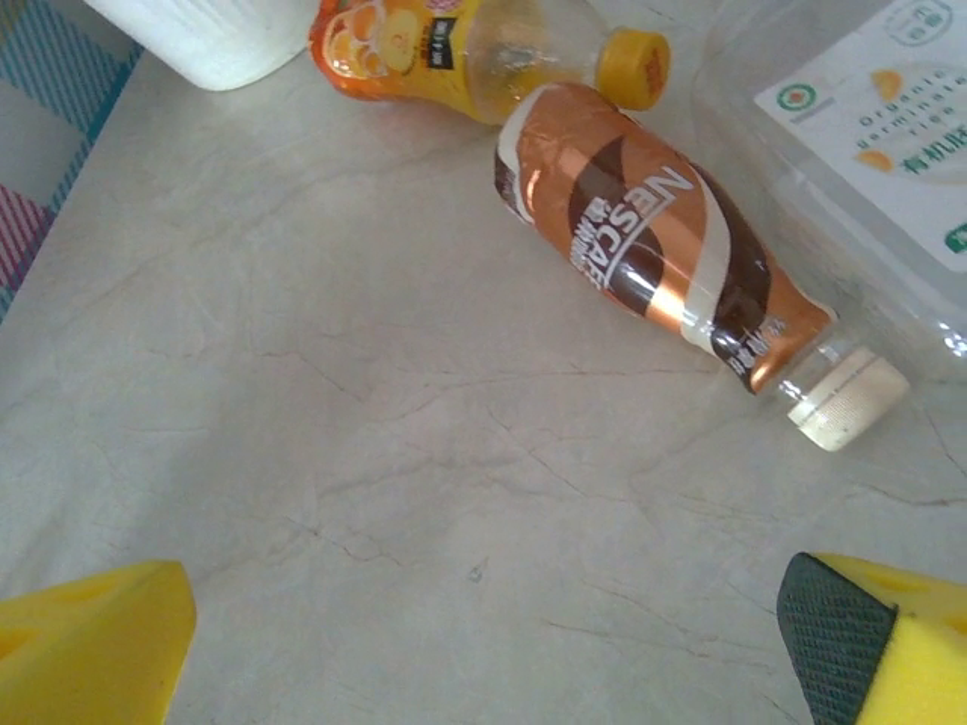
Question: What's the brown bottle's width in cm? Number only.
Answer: 4.5

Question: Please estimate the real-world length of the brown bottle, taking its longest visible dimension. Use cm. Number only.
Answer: 16.2

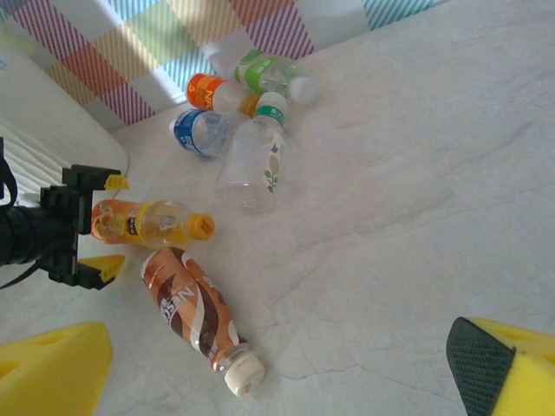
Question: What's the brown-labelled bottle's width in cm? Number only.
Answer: 4.9

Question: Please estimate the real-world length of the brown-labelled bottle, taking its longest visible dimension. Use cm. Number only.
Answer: 16.3

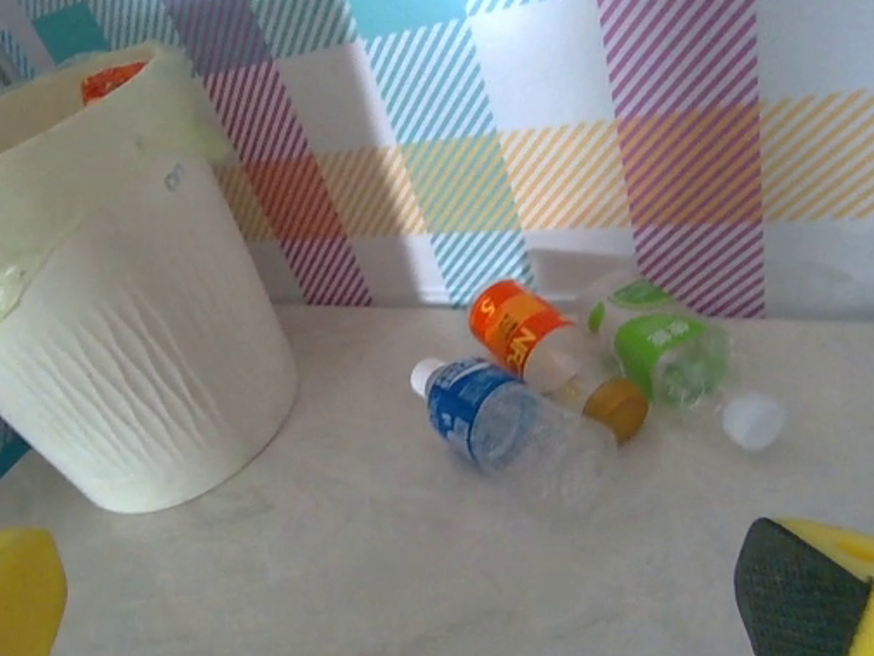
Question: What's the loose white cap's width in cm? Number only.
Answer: 3.6

